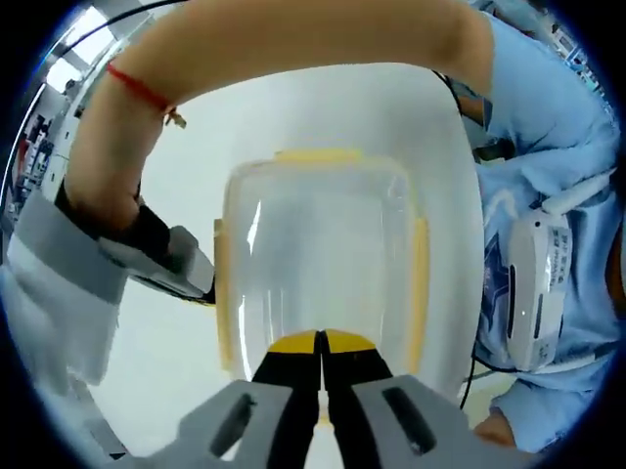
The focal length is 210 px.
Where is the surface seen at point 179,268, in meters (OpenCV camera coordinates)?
(-0.073, 0.018, 0.090)

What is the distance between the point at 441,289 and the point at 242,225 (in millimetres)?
215

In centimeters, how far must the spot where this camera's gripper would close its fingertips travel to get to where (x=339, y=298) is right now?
6.8

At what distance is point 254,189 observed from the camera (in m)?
0.21

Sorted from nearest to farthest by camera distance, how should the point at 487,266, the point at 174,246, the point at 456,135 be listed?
the point at 174,246 < the point at 487,266 < the point at 456,135

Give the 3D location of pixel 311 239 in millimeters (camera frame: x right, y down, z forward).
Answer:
(-6, 6, 197)

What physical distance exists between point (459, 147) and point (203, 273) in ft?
0.96

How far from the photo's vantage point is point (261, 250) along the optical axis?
0.651ft

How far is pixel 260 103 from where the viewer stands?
0.765 ft

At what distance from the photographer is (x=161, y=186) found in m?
0.23

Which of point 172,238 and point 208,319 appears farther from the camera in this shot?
point 208,319

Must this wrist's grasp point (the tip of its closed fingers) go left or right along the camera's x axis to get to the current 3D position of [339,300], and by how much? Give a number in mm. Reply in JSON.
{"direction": "right", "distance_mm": 23}

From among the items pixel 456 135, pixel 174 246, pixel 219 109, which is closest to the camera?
pixel 174 246

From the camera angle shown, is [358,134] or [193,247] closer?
[193,247]

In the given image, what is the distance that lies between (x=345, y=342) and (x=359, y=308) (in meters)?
0.10

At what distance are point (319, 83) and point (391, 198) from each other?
190 millimetres

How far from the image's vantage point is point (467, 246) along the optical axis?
0.18 m

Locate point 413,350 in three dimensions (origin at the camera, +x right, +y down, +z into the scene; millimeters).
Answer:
(97, 119, 170)

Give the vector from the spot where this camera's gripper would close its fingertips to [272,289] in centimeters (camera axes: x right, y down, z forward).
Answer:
(-4.1, 0.4, 6.7)

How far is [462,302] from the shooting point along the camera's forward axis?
17.1 cm

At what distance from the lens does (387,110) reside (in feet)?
0.70

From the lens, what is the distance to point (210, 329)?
0.19 metres

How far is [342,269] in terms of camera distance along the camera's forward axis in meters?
0.19

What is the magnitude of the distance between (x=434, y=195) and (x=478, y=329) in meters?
0.16

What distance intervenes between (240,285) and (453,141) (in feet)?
0.99

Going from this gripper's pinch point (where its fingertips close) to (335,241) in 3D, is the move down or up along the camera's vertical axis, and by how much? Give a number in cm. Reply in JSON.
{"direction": "up", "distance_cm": 4.3}

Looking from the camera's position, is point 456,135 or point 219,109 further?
point 219,109
